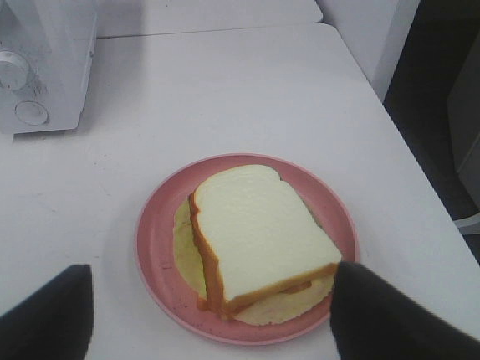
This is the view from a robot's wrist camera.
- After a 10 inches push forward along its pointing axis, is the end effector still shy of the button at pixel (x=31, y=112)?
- yes
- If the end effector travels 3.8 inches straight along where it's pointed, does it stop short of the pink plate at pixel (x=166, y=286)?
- yes
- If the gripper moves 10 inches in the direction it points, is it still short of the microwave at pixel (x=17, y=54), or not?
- yes
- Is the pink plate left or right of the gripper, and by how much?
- left by 1.5 inches
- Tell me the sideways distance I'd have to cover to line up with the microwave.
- left by 7.6 inches
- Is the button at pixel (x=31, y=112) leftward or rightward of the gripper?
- left
